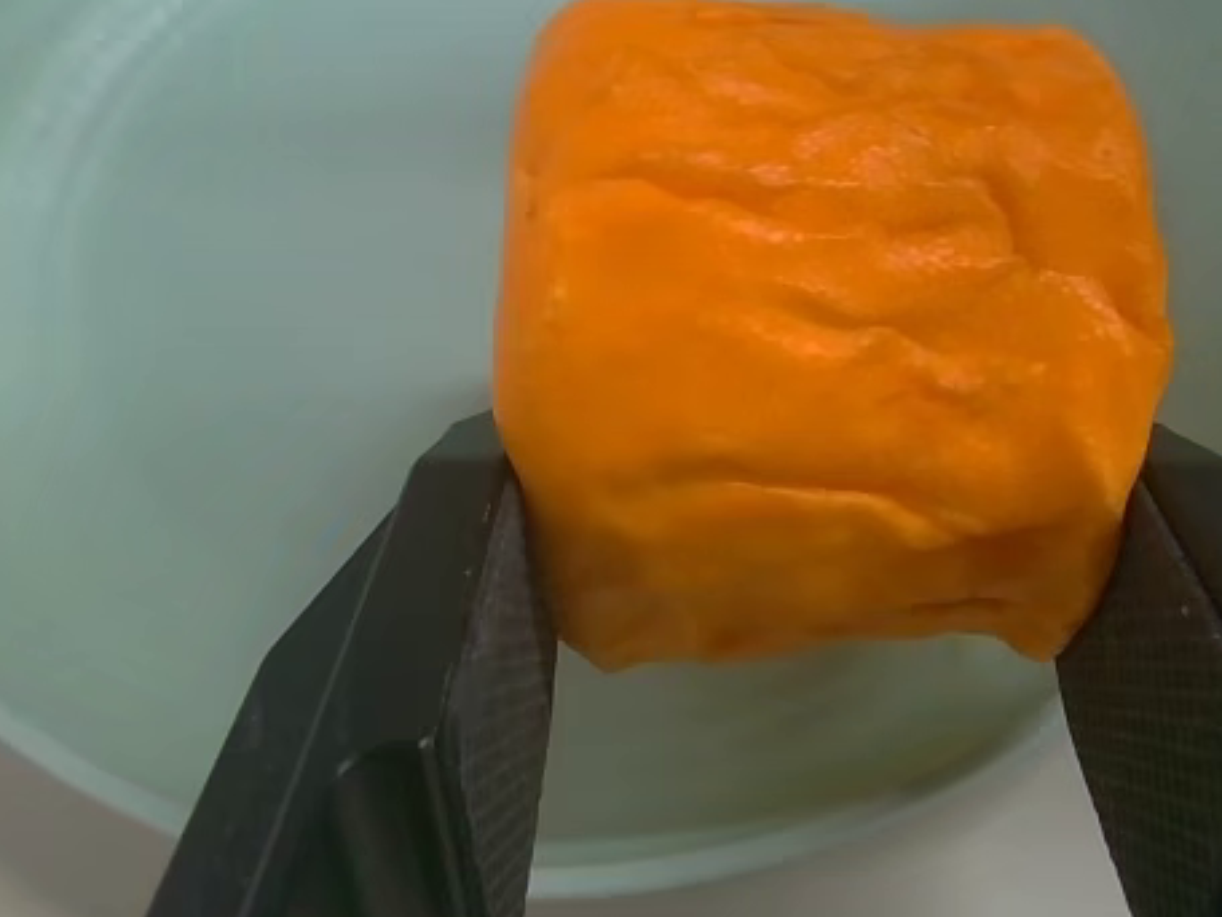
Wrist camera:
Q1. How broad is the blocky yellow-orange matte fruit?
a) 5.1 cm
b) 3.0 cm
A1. a)

